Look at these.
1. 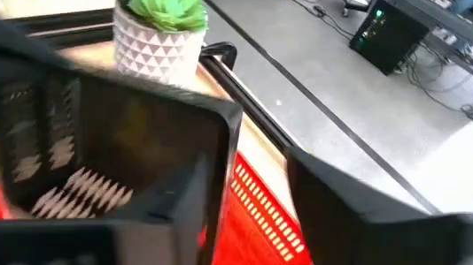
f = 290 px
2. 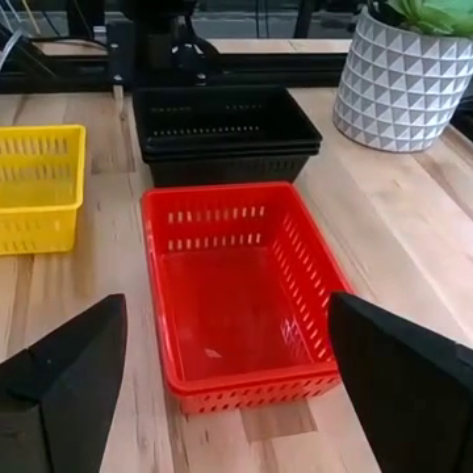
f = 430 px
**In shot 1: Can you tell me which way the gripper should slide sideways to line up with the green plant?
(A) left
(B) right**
(A)

